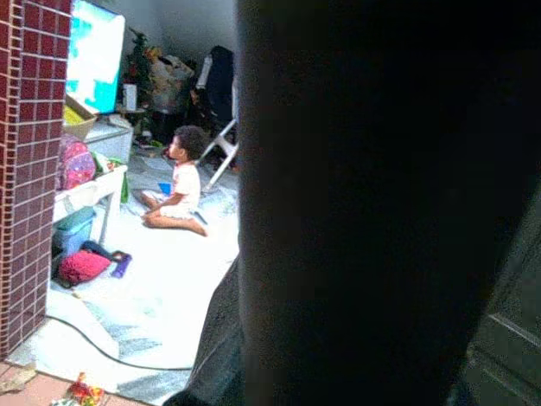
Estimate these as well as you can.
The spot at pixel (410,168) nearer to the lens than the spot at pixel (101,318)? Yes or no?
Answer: yes
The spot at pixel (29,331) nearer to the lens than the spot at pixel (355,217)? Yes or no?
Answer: no
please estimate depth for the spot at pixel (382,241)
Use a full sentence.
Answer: The camera sees the spot at pixel (382,241) at a depth of 6.1 cm.
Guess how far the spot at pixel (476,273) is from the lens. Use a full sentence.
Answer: The z-distance from the camera to the spot at pixel (476,273) is 6.2 cm.
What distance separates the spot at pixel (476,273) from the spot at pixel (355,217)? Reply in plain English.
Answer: Straight-line distance, the spot at pixel (476,273) to the spot at pixel (355,217): 2.4 cm.
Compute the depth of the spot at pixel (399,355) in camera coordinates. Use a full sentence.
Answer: The range from the camera to the spot at pixel (399,355) is 6.9 cm.
